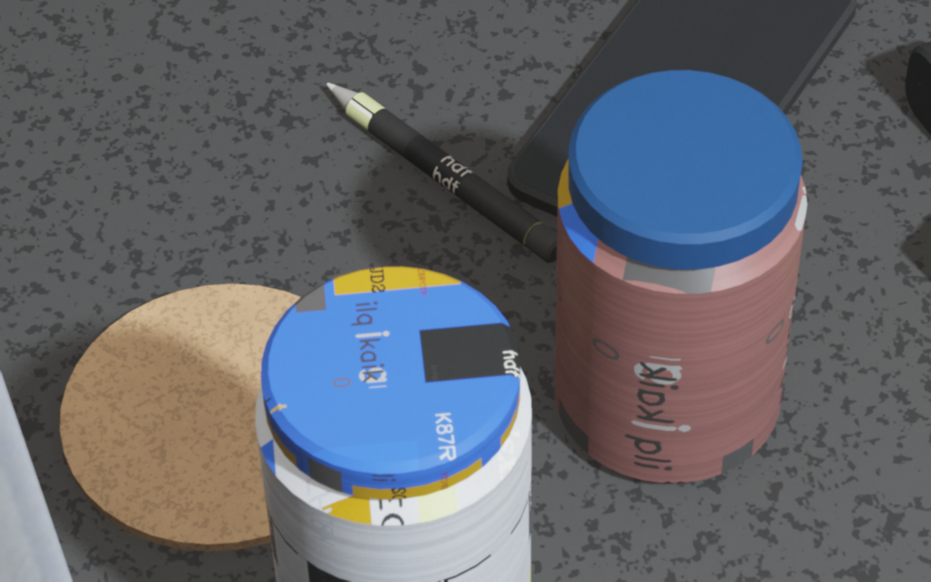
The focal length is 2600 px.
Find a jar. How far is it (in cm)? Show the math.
Position in the image: (676, 274)
Endpoints: (556, 260), (795, 292)
Apparent size = √((795 − 556)² + (292 − 260)²) = 241 px
Real size ≈ 6.9 cm
Distance from the camera = focal length × real size ÷ apparent size = 2600 × 6.9 ÷ 241 = 74.4 cm
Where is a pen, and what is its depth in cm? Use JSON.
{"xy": [449, 173], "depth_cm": 86.5}
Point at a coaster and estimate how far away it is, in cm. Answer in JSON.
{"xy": [176, 417], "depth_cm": 81.0}
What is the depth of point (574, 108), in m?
0.88
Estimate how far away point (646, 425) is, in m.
0.77
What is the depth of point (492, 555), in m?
0.66
